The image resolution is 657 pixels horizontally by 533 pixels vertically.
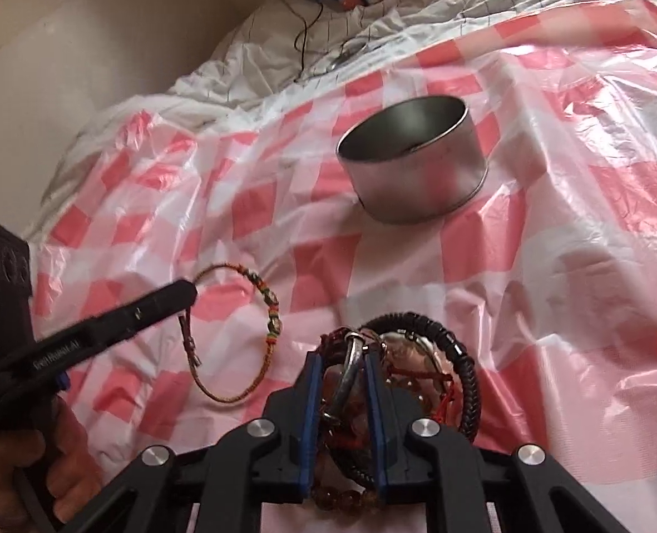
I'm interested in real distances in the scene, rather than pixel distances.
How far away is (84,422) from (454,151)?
0.394 metres

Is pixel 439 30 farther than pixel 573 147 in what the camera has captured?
Yes

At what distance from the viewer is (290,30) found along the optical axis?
74.8 cm

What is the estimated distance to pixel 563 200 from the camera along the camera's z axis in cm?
13.0

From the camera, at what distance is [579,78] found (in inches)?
7.75

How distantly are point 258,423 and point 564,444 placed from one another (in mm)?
93

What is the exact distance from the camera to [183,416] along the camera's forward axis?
0.196 metres

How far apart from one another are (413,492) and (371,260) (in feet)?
0.517

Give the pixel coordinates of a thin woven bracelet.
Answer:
(263, 319)

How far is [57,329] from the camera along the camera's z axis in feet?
0.994

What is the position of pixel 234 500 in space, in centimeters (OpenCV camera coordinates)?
(-1.9, 4.5, 5.3)

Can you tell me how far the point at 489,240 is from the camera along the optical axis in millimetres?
169

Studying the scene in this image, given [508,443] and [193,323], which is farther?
[193,323]

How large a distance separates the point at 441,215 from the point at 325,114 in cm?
27.4

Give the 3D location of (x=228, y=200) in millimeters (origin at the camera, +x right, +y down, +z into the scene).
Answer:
(-117, -77, 382)

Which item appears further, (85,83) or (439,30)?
(85,83)

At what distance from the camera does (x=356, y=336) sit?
5.24 inches

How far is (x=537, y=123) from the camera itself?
176mm
